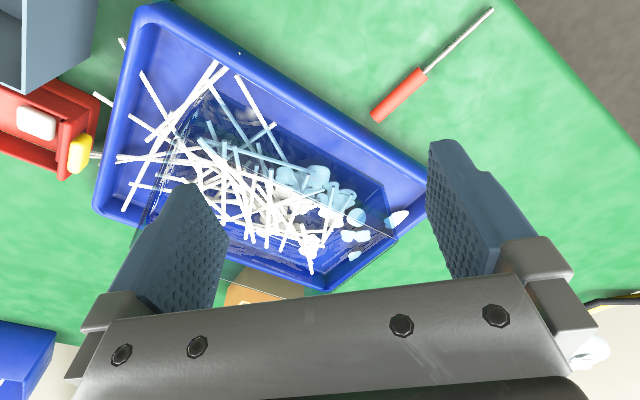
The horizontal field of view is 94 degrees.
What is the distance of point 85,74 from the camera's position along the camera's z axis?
1.222ft

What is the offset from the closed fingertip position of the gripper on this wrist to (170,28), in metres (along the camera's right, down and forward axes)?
(-0.147, -0.169, 0.164)

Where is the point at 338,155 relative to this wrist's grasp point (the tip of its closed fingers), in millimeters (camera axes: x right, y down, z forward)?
(30, -66, 318)

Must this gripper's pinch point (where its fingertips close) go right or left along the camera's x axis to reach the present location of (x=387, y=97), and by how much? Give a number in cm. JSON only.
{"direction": "right", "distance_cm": 8.9}

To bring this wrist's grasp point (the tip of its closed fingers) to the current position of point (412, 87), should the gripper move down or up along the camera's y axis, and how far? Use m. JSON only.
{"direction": "up", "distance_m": 0.139}

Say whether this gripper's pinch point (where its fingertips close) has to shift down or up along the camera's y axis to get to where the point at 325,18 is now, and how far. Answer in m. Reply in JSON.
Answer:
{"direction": "up", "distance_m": 0.203}

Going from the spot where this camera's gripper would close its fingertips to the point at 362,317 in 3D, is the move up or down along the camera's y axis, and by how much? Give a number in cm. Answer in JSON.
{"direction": "down", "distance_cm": 2.6}

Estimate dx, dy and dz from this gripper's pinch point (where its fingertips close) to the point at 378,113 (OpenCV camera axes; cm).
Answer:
(7.9, -11.3, 26.4)

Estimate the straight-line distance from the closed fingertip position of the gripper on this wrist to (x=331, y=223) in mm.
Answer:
393

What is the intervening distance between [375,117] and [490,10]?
0.538 ft

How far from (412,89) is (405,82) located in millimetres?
12

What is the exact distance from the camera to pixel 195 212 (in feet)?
0.40

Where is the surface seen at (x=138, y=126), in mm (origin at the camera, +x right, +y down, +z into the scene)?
(-250, -101, 411)

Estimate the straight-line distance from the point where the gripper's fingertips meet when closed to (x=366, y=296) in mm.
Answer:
71

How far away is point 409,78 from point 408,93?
0.02 meters

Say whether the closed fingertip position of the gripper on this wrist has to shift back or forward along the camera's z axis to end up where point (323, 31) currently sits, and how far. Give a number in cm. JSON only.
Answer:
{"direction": "forward", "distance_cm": 21.3}

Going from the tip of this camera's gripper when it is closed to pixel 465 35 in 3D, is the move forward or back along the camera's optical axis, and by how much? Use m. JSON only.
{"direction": "forward", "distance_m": 0.206}

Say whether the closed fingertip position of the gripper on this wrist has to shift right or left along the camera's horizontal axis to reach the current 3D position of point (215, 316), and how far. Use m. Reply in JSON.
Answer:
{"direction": "left", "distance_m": 0.022}

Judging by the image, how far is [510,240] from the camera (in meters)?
0.07

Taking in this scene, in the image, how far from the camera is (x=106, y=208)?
47.3cm
